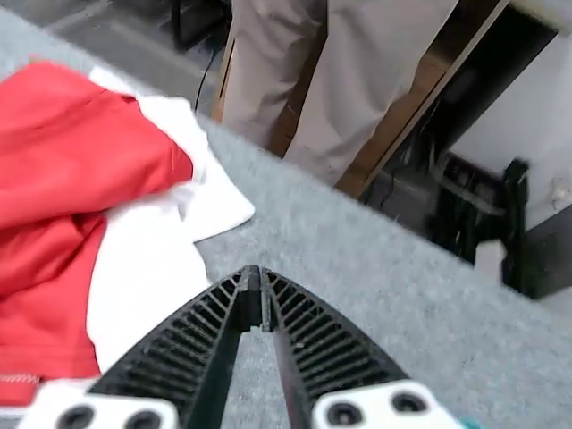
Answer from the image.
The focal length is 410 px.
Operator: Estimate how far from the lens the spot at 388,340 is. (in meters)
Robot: 0.319 meters
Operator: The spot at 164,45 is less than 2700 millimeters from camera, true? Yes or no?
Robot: yes
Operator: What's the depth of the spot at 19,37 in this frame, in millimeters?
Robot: 418 millimeters
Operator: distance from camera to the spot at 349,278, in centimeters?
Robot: 34.4 centimeters
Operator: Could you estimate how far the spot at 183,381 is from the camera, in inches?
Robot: 3.3 inches
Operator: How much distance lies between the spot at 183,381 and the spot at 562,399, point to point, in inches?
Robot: 14.3 inches
